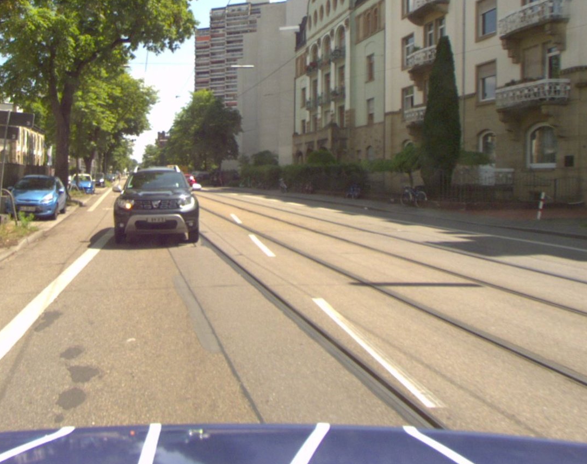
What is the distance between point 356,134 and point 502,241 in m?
30.3

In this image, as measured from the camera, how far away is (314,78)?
166 feet

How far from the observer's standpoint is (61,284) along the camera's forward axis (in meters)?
6.91

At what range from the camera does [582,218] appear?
2005cm

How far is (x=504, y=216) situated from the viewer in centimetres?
2101

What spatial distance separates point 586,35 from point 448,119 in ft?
20.0

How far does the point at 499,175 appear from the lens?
2730 cm

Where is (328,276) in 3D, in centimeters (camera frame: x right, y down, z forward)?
(43, 66, 833)

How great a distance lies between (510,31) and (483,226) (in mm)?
13340

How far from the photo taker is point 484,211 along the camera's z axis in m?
22.6

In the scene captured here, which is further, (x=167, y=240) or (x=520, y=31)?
(x=520, y=31)

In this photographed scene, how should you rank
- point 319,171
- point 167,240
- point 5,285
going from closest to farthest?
point 5,285
point 167,240
point 319,171

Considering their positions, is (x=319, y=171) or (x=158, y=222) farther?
(x=319, y=171)

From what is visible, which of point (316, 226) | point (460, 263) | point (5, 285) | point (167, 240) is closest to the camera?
point (5, 285)

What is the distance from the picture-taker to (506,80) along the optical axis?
28010 millimetres

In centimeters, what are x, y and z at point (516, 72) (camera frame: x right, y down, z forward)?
(1003, -778, 2682)

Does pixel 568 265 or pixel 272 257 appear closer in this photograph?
pixel 272 257

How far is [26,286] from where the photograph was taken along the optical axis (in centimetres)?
673

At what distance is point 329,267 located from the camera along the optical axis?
29.3 ft

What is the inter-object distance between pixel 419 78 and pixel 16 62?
24.5 m

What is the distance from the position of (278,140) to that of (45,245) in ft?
202

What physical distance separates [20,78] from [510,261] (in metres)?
18.7

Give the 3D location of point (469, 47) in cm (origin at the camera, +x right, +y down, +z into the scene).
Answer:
(920, -1034, 3032)
